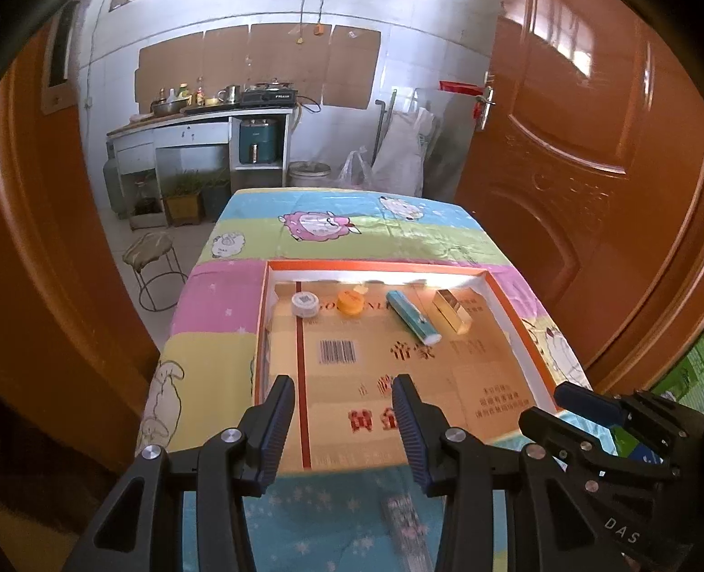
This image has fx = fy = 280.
In terms of distance from the camera, does the striped cartoon-sheep cloth seen at (339,238) exceed the orange cap seen at (351,302)? (Y/N)
Y

Does the teal lighter seen at (413,316) appear closer to the camera than the flat white patterned box seen at (405,523) in this picture? (Y/N)
N

How far off is the gold box seen at (452,311) from the striped cartoon-sheep cloth seen at (339,238) (cm)? Digits only.
21.0

Camera-wise, the white cap seen at (304,305) or the kitchen counter seen at (199,125), which is closer?
white cap

I want the one farther from the camera, the gold box seen at (452,311) or pixel (468,119).
pixel (468,119)

Is it pixel (287,389) or pixel (317,242) that's closer to the camera?
pixel (287,389)

